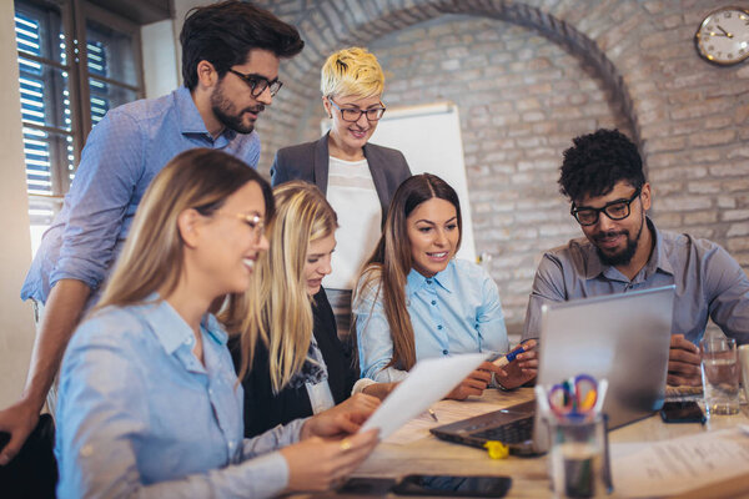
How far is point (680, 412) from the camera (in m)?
1.161
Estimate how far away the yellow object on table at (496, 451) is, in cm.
99.3
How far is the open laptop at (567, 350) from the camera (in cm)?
106.4
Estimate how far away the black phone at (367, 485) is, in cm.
89.2
